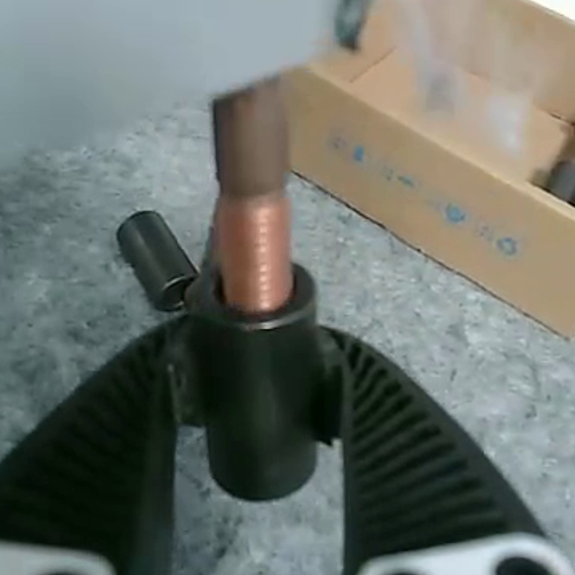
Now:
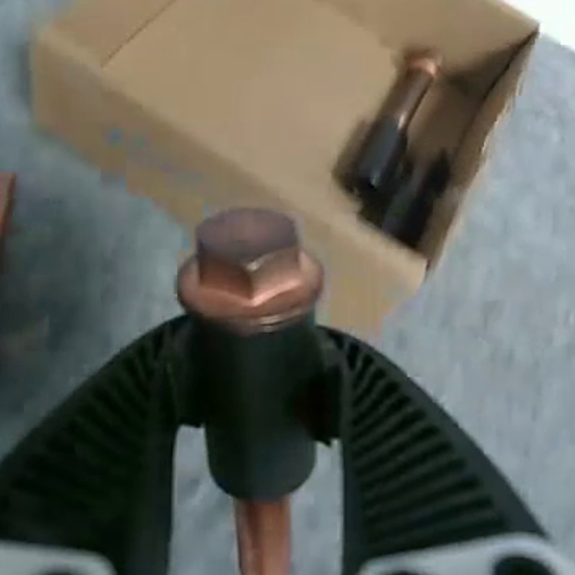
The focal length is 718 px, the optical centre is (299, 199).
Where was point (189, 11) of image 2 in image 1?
[381, 83]
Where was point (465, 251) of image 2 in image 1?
out of view
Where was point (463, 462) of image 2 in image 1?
on the gripper
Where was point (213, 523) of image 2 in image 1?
hidden
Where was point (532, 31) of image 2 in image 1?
out of view
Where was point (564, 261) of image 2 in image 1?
out of view
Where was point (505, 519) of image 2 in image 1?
on the gripper
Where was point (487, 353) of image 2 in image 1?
out of view
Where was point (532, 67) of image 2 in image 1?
out of view
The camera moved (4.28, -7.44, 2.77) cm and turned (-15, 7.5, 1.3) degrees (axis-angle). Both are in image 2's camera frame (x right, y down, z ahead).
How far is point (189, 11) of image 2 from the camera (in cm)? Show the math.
Same point in image 1: (381, 83)
Lens distortion: small
With the camera's turn undone = (381, 83) rotated by (15, -7.5, -1.3) degrees = (284, -123)
Disparity in y = -123 - 11 = -134 px
Pixels from centre = -123 - 199 = -322 px
Depth = (focal length * move down - pixels from centre * move ahead) / disparity = (718 * (-7.44) - (-322) * 2.77) / (-134) = (-5341.92 - (-891.94)) / (-134) = -4449.98 / (-134) = 33.2 cm
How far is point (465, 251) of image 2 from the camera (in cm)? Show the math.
Same point in image 1: out of view, so can't triangulate
Depth by eye: about 30.4 cm
